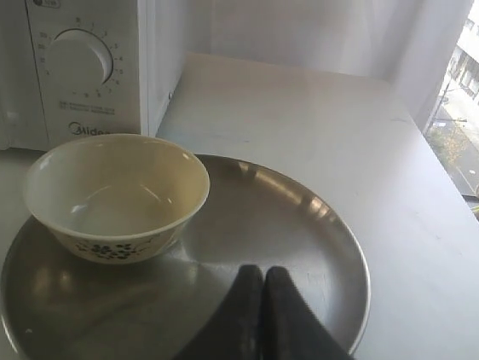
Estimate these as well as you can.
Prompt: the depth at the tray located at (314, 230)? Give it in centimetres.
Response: Looks like 37.9 cm.

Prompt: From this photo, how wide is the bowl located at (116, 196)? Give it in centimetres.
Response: roughly 12.3 cm

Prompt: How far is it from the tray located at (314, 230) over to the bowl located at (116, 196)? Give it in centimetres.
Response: I get 18.0 cm.

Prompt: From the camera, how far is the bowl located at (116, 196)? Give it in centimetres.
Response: Somewhere near 37.4 cm.

